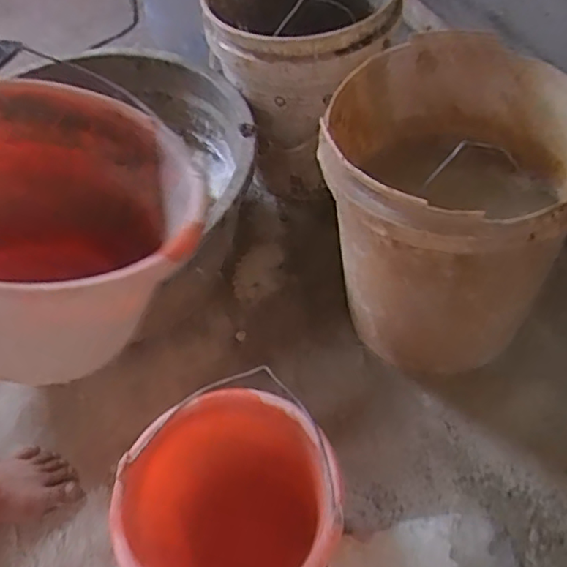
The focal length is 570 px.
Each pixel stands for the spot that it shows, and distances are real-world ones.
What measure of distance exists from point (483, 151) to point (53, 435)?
0.68m

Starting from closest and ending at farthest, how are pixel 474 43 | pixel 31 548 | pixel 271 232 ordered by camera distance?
pixel 474 43 → pixel 31 548 → pixel 271 232

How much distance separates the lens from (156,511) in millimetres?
641

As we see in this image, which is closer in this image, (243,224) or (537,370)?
(537,370)

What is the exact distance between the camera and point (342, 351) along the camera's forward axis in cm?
80.3

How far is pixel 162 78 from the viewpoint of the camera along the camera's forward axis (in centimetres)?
93.8

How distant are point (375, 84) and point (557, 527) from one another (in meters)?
0.56

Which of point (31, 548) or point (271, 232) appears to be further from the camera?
point (271, 232)

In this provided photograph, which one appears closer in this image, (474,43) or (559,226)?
(559,226)

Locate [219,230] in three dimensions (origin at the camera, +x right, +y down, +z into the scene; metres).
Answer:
(-0.083, -0.069, 0.745)

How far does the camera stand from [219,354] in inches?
33.28

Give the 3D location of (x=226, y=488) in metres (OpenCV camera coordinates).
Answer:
(-0.066, 0.236, 0.647)

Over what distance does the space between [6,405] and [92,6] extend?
1.01 meters

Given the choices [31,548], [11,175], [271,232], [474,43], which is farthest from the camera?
[271,232]

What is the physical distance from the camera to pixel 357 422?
2.454 feet

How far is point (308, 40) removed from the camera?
704 mm

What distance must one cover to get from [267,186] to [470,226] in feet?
1.77

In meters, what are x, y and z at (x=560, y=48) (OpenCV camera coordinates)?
(0.451, -0.381, 0.917)

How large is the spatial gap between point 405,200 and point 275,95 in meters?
0.36

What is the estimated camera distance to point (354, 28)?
69.2 cm

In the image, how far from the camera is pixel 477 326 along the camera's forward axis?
0.64m

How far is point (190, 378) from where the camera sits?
840 mm

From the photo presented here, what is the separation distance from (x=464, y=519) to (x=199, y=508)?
294 millimetres
